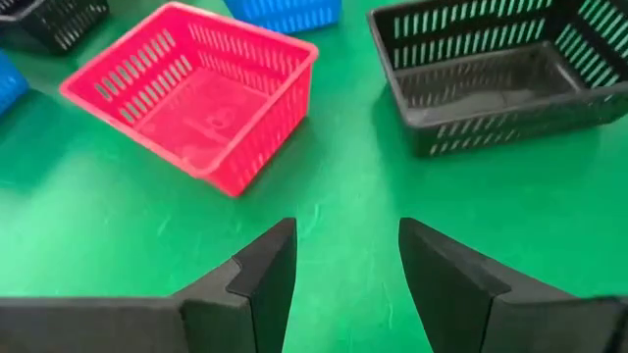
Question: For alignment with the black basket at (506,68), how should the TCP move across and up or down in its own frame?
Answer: Right: 13.7 cm; up: 5.4 cm

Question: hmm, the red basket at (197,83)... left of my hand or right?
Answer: Left

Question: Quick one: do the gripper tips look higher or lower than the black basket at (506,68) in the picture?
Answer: Lower

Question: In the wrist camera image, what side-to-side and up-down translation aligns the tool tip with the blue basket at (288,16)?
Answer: Left: 3.6 cm; up: 9.7 cm

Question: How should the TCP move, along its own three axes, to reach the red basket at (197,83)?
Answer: Left: 11.8 cm; up: 3.9 cm; forward: 20.0 cm

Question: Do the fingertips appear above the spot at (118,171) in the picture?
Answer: No

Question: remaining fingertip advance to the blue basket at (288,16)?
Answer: 22.1 cm

